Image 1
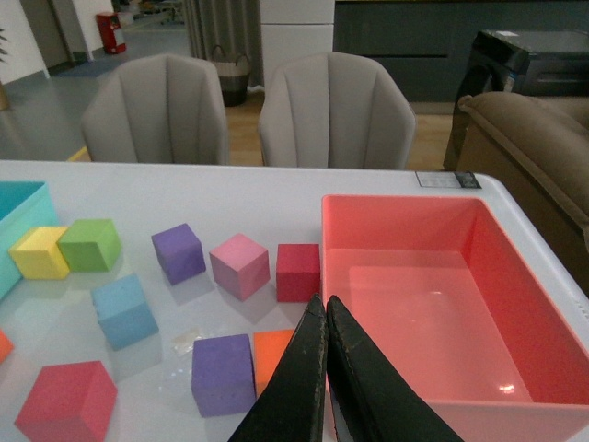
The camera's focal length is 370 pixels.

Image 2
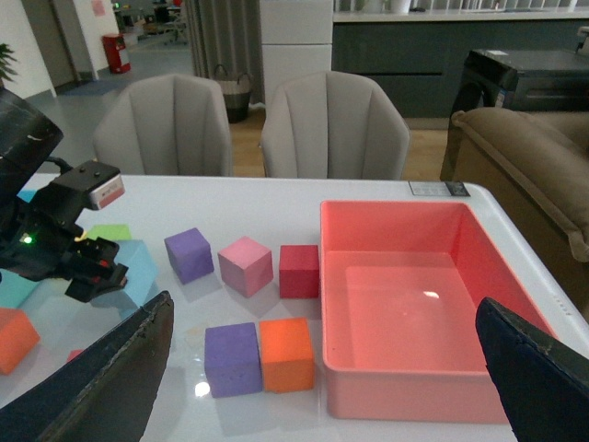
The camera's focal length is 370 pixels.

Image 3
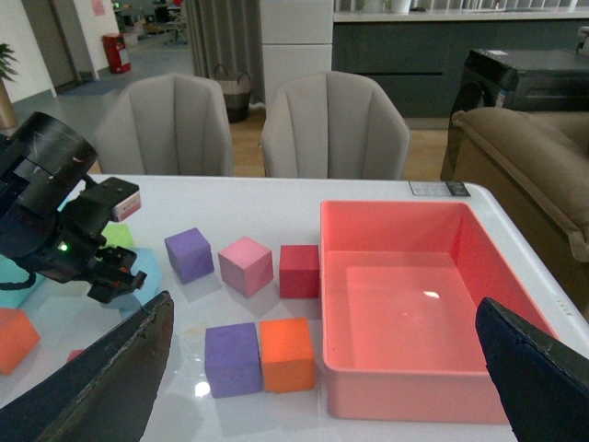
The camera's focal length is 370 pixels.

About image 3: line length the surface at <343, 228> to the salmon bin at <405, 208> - 111 mm
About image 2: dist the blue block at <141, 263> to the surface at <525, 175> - 1167 mm
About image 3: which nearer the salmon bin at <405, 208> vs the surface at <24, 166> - the surface at <24, 166>
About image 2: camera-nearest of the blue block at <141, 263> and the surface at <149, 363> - the surface at <149, 363>
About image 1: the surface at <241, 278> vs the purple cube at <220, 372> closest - the purple cube at <220, 372>
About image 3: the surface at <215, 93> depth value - 1149 mm
